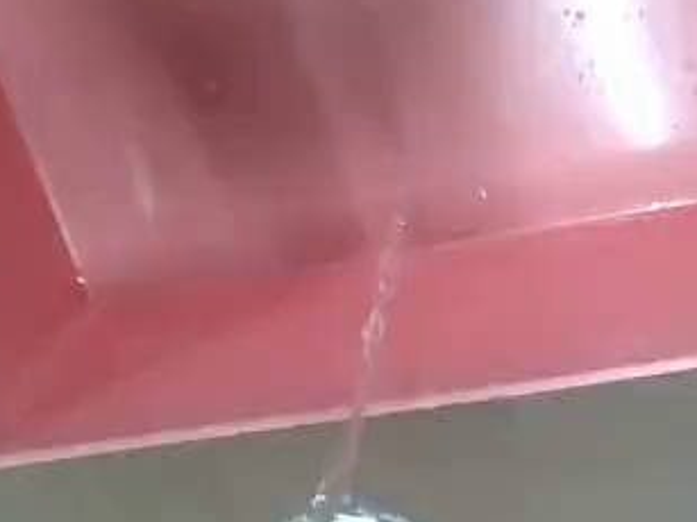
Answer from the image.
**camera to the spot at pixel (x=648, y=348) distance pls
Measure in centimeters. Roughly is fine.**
24 centimetres

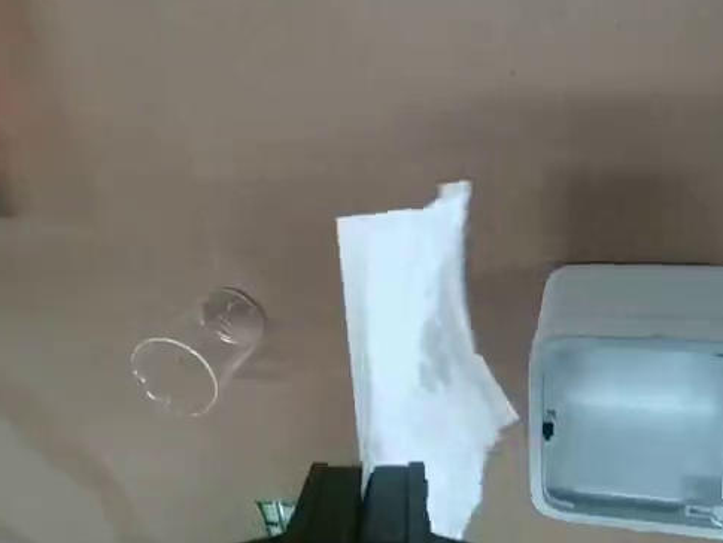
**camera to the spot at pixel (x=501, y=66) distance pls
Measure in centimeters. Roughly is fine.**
38 centimetres

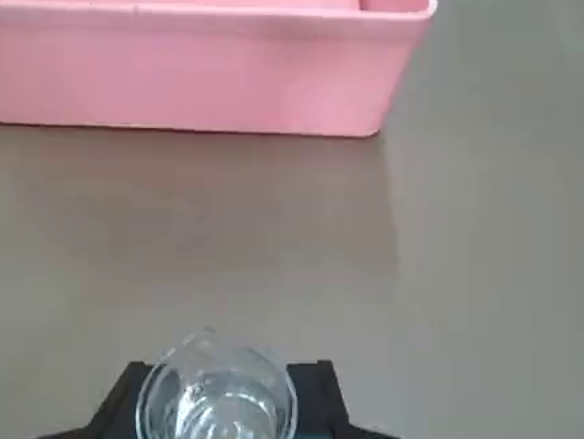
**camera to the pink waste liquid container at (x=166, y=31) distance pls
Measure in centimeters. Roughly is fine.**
27 centimetres

